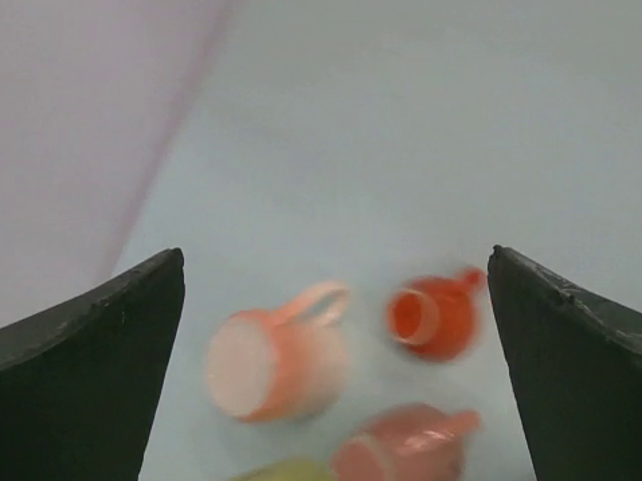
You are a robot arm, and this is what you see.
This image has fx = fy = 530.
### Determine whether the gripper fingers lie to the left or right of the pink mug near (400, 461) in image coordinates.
left

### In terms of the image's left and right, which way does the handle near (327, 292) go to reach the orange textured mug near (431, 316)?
right

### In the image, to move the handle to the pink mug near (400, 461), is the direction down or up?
down

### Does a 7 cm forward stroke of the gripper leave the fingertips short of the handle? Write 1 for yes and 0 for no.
1

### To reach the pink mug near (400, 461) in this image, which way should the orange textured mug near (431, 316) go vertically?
down

